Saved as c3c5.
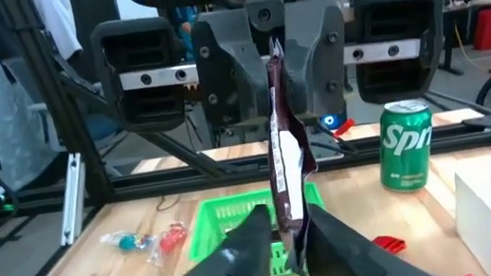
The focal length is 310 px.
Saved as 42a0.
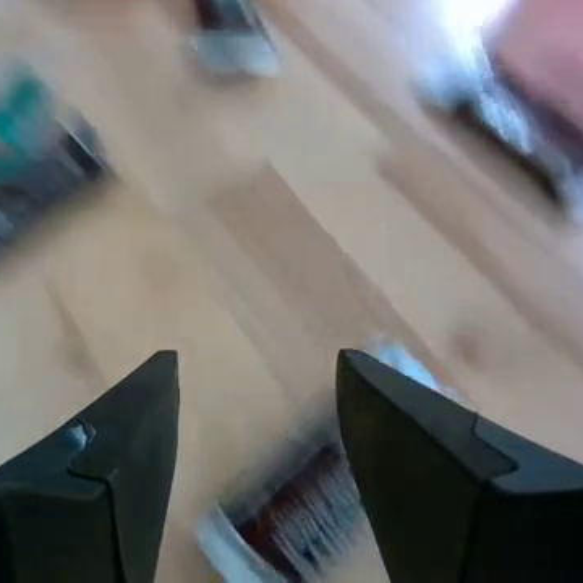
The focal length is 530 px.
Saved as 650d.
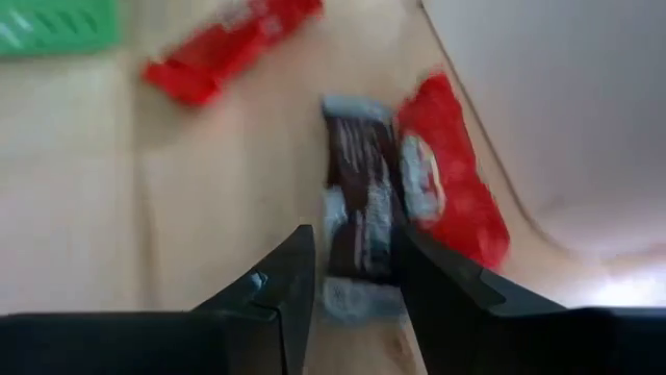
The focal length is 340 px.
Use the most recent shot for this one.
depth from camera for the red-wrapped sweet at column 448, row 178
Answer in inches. Somewhere near 4.6 inches.
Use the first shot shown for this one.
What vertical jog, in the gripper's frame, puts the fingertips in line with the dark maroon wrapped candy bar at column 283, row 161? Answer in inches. Move 0.8 inches up.
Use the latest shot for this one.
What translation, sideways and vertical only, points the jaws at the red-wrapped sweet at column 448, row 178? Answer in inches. 1.2 inches to the right and 0.7 inches up, roughly.
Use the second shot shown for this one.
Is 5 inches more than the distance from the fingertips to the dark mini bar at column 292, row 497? yes
